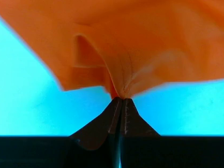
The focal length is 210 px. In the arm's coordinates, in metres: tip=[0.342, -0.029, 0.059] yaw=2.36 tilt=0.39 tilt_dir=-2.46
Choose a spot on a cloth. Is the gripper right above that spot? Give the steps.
Cloth: pixel (177, 13)
Where the gripper would land: (122, 79)
Offset right in the picture ≈ 0.043 m
Offset up in the picture ≈ 0.053 m
Picture right, in the arm's axes = (cos(yaw), sin(yaw)) = (cos(2.36), sin(2.36)) = (-0.710, 0.704)
Picture up, in the arm's axes = (-sin(yaw), cos(yaw)) = (-0.704, -0.710)
Move = offset right × picture right + offset up × picture up = 0.043 × (-0.710, 0.704) + 0.053 × (-0.704, -0.710) = (-0.068, -0.007) m
Goal = tip + move = (0.342, -0.029) + (-0.068, -0.007) = (0.274, -0.036) m
Length of the move = √((-0.068)² + (-0.007)²) = 0.068 m
Lined up (within 0.02 m)? 0.068 ≥ 0.02, so no
